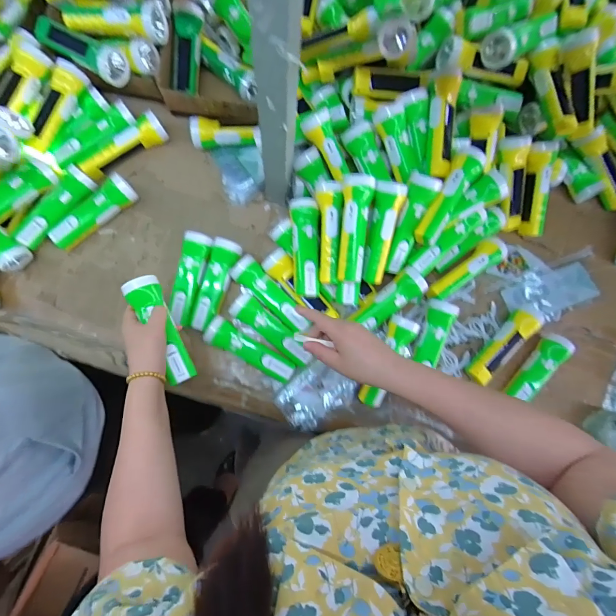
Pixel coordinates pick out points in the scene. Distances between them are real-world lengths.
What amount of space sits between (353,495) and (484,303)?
0.589m

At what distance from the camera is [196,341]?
0.665 meters

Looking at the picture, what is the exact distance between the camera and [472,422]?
14.87 inches

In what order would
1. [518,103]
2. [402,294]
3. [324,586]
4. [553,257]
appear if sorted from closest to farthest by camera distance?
[324,586] < [402,294] < [518,103] < [553,257]

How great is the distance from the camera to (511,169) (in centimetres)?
69.7

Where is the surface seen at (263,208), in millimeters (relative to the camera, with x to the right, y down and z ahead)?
(-89, -202, 712)

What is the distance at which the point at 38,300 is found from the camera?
2.204ft

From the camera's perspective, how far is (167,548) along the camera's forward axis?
0.392m

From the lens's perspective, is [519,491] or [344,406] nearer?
[519,491]

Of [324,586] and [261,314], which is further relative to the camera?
[261,314]

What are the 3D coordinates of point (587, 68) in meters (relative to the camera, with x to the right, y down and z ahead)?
(0.518, -0.444, 0.653)

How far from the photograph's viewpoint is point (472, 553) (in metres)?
0.233

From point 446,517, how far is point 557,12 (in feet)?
2.986

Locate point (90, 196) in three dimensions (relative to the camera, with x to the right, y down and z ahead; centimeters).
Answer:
(-40.7, -21.0, 65.9)

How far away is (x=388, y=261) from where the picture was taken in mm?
639

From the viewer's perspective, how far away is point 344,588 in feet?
0.708

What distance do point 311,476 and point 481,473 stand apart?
0.467ft

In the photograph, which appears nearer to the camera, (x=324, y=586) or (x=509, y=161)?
(x=324, y=586)

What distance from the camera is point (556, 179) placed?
2.452 feet

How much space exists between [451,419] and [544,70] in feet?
2.233

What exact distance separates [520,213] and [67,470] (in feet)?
3.091

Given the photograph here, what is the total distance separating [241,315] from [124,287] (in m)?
0.193

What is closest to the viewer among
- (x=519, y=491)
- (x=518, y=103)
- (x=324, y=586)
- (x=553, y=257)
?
(x=324, y=586)
